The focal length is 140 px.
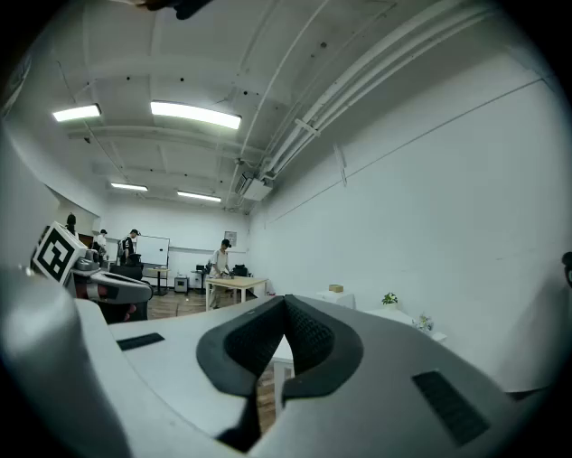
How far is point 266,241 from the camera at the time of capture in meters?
3.57

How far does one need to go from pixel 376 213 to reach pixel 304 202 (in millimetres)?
1252

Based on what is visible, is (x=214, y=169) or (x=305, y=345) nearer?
(x=305, y=345)

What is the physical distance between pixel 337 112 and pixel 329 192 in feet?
3.35

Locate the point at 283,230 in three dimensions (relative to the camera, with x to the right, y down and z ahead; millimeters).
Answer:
(-57, 38, 2824)

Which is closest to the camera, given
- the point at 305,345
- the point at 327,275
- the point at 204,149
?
the point at 305,345

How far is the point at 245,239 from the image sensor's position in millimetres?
5200

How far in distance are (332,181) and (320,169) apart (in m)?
0.40

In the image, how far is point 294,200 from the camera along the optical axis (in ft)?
8.50

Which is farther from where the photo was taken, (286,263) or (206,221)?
(206,221)

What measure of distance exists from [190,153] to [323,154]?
115.74 inches

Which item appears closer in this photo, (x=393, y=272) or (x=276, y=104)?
(x=393, y=272)

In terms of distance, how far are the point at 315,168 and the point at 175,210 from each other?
188.80 inches

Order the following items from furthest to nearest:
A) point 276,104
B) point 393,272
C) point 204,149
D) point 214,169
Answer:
point 214,169 → point 204,149 → point 276,104 → point 393,272

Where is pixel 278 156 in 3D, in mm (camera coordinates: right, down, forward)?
(-115, -1158, 2018)

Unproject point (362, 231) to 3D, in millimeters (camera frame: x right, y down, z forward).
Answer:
(802, 31, 1315)

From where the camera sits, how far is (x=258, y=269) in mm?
3815

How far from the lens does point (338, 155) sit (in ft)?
5.40

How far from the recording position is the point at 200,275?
162.48 inches

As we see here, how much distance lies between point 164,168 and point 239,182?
229.9cm

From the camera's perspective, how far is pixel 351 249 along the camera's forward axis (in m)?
1.42

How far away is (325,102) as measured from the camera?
1.12 m

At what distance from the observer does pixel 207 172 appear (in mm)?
3291
